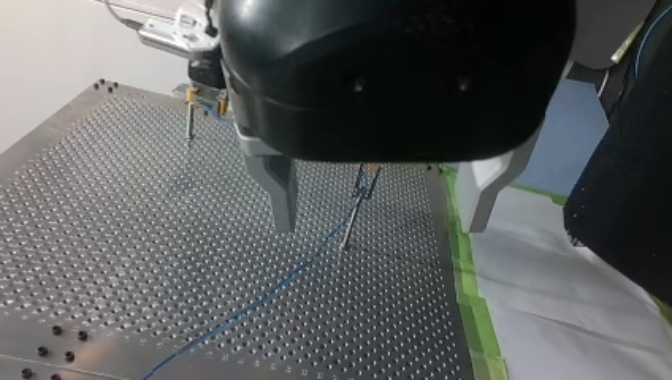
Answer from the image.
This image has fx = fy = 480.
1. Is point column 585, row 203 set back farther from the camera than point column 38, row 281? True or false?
True.
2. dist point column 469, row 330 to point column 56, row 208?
About 65.5 centimeters.
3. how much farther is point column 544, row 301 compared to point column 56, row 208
About 11.8 centimeters.
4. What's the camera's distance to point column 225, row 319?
About 64.3 centimeters.
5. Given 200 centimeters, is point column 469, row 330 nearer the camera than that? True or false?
True.
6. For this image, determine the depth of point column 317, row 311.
About 69.3 centimeters.
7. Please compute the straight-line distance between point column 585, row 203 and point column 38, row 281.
About 102.4 centimeters.
